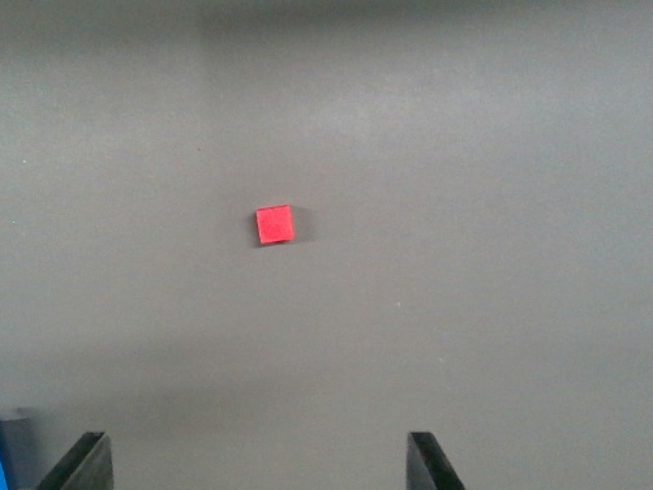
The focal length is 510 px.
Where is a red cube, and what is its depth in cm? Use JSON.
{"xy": [274, 219], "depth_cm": 54.7}
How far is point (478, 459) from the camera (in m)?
0.624
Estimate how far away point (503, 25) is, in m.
0.538
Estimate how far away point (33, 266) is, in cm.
58.2
